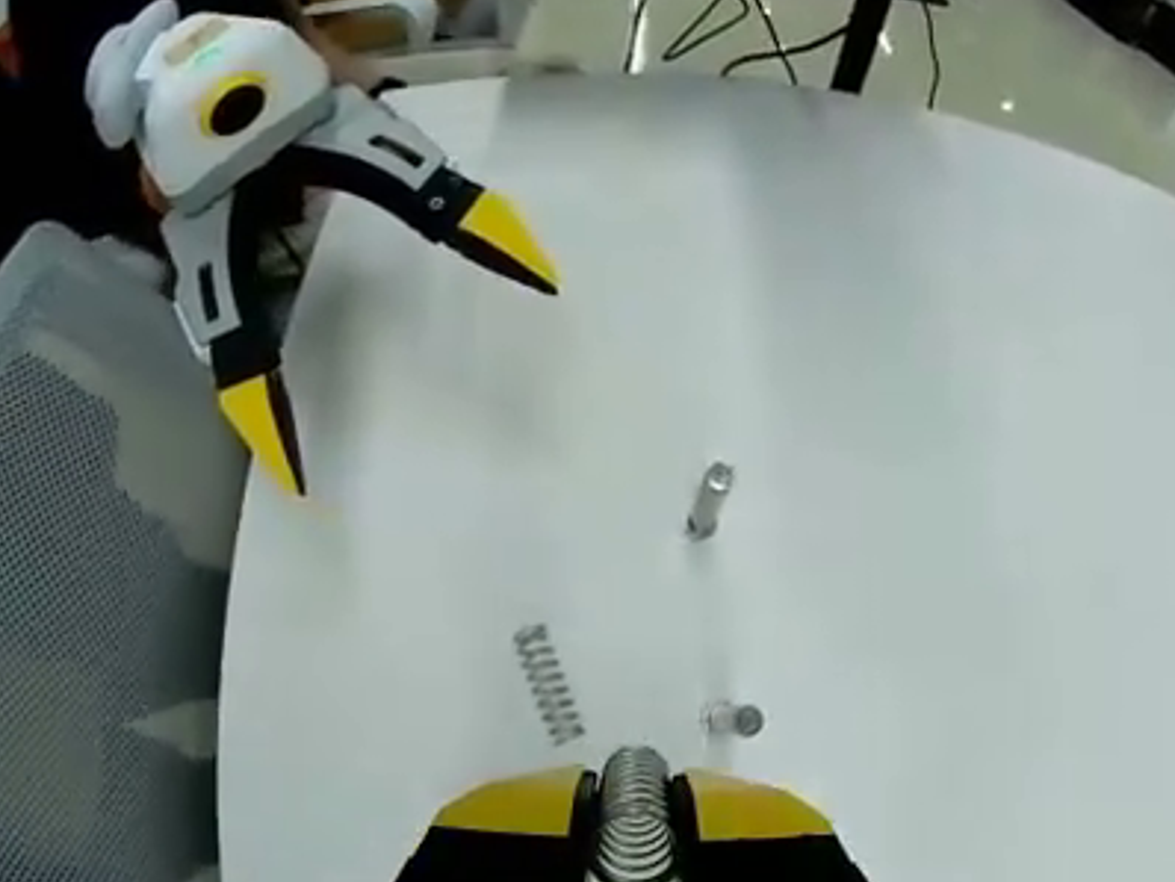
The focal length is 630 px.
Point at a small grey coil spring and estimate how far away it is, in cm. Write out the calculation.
Pixel: (541, 665)
Edges: (526, 627), (569, 739)
Size in pixels = sqrt((569 - 526)^2 + (739 - 627)^2) = 120 px
Real size ≈ 5.3 cm
Depth = focal length * real size / size in pixels = 630 * 5.3 / 120 = 27.8 cm
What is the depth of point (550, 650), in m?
0.268
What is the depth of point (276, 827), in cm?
23.4
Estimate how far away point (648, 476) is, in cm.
29.8
